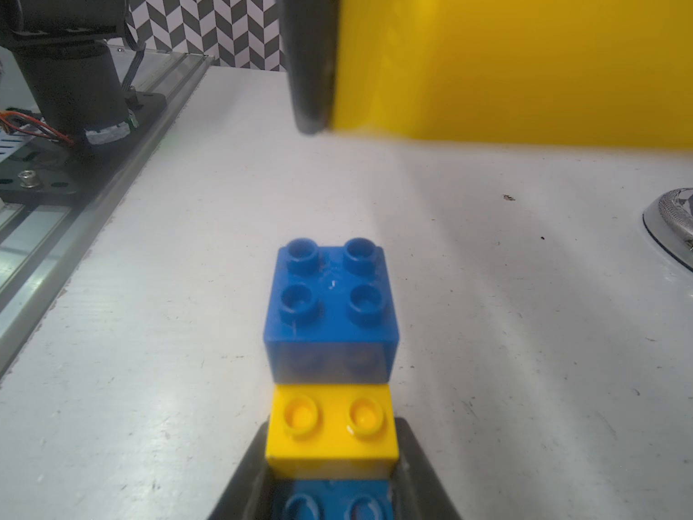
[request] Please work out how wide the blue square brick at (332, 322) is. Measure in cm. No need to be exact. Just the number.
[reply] 3
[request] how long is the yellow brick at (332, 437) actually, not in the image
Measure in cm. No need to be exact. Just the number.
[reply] 3
